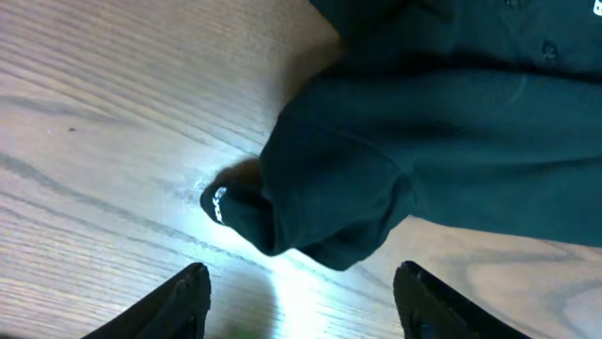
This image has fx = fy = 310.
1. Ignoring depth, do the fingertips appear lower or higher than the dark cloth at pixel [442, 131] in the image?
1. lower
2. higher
1
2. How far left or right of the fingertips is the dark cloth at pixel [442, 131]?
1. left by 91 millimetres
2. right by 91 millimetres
2
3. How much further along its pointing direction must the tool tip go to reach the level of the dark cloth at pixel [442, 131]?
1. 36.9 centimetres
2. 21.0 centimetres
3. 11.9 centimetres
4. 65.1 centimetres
3
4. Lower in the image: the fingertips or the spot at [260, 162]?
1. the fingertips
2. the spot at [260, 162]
1
